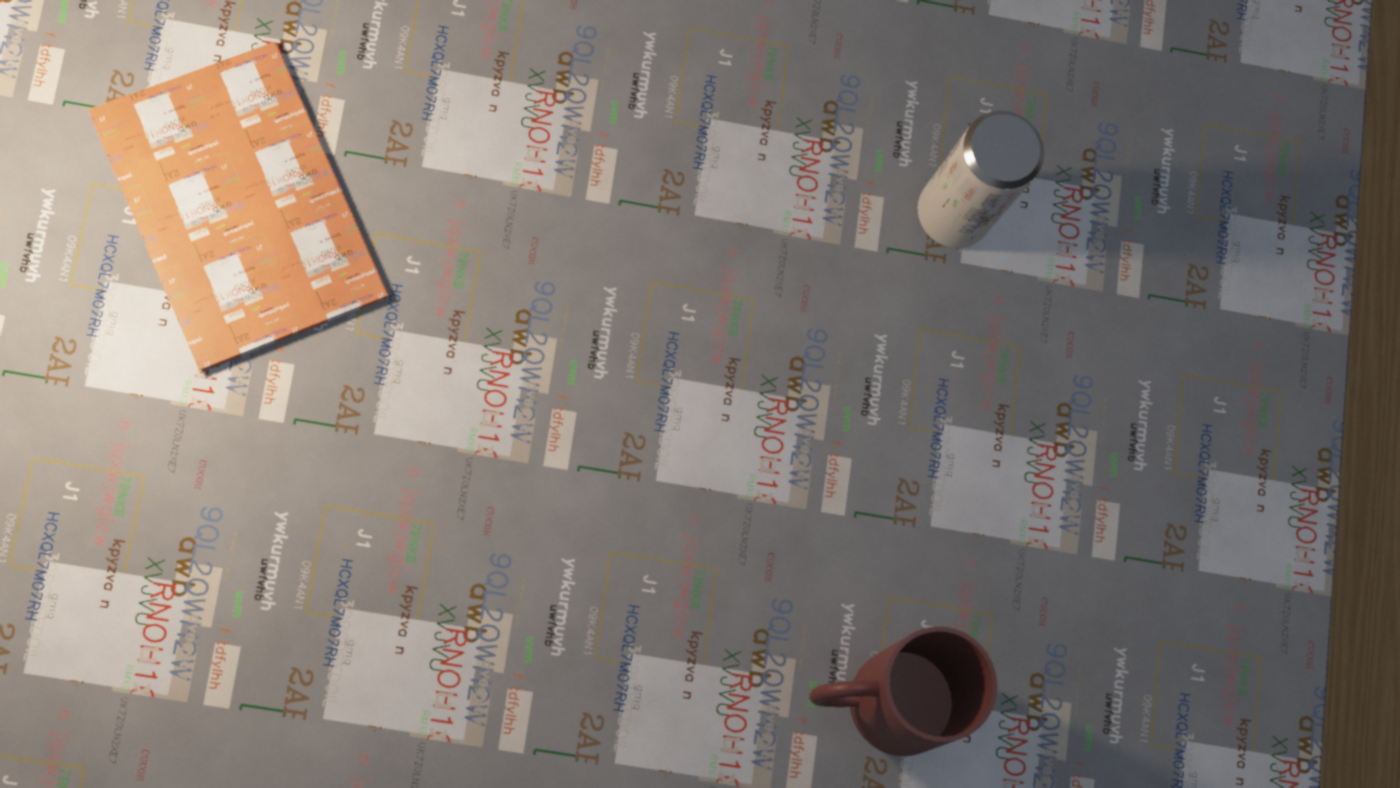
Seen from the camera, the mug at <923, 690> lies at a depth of 4.9 feet.
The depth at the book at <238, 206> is 4.9 feet.
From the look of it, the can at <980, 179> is 4.8 feet from the camera.
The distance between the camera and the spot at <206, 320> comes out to 4.9 feet.
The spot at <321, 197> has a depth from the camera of 5.0 feet.
